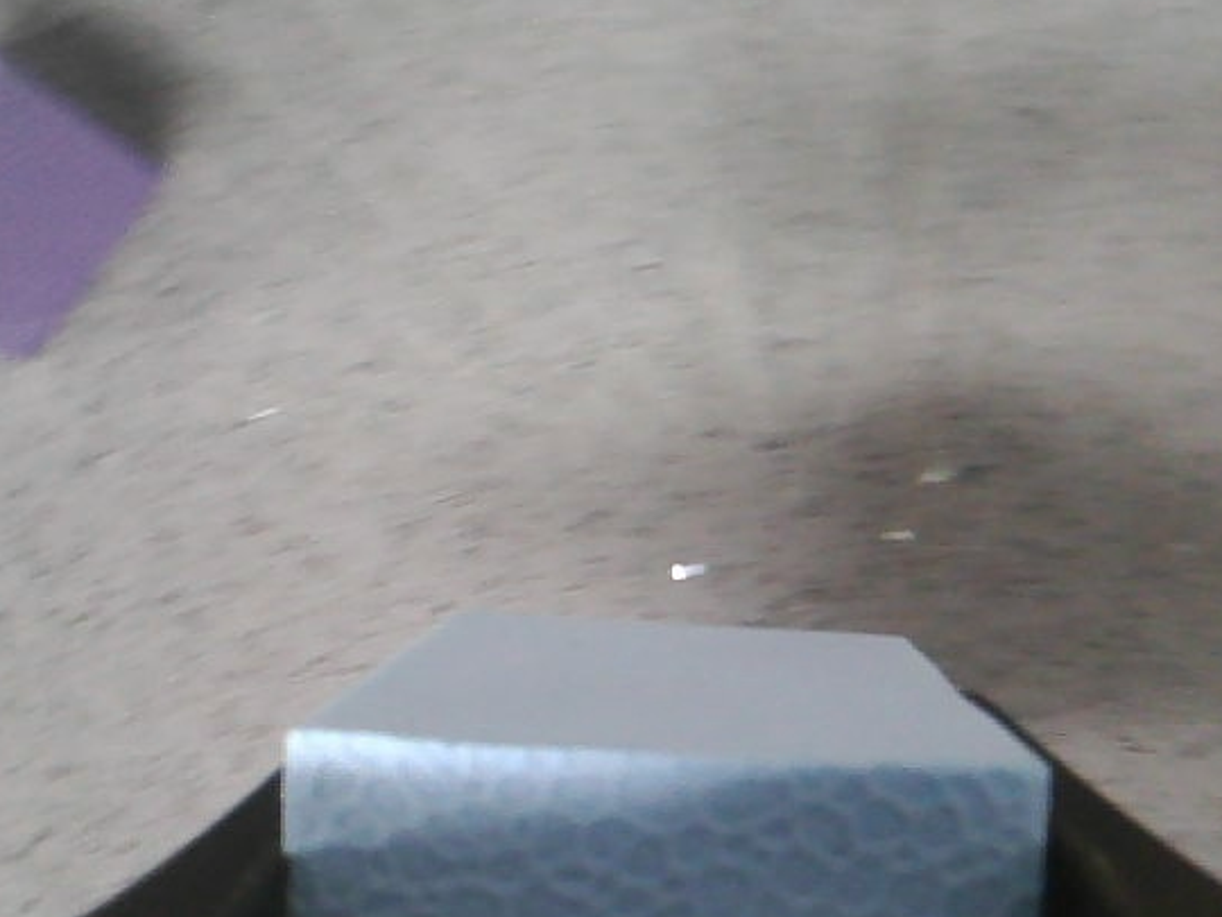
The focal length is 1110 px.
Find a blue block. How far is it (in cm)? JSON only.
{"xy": [573, 834], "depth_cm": 9.3}
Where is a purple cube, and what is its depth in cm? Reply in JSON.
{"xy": [46, 189], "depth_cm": 24.7}
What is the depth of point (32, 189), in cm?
24.3
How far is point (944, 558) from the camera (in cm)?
24.8
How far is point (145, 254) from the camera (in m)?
0.276
